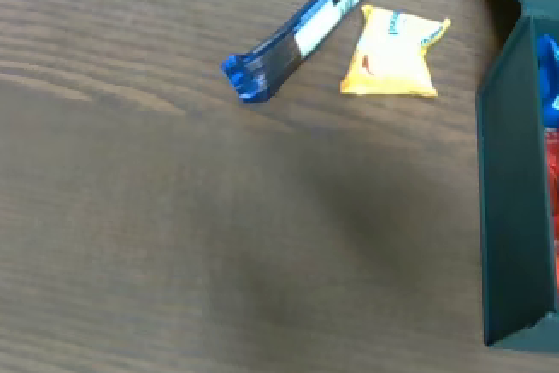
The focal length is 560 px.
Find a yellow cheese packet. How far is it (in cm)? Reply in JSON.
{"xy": [388, 69], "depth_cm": 36.5}
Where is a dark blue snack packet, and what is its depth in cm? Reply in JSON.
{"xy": [255, 69], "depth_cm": 35.4}
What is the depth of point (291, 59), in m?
0.367
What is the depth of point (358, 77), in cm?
37.1
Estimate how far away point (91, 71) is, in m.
0.372
